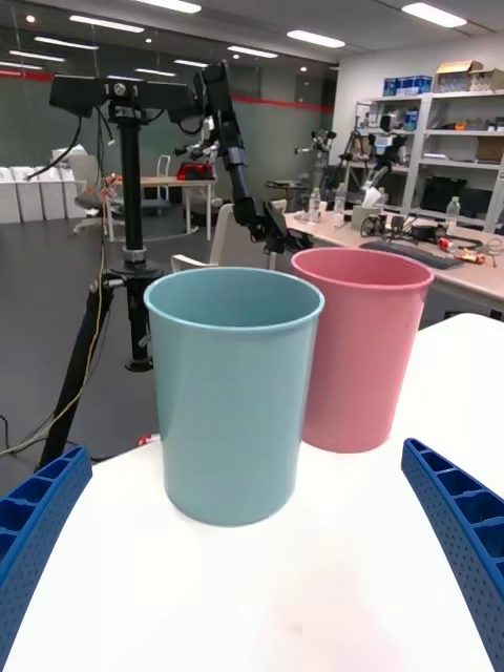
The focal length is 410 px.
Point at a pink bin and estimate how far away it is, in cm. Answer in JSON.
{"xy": [370, 320], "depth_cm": 43.0}
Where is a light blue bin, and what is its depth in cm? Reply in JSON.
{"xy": [231, 372], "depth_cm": 32.5}
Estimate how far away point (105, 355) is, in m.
2.490
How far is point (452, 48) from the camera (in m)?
6.245
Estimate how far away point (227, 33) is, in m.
6.246
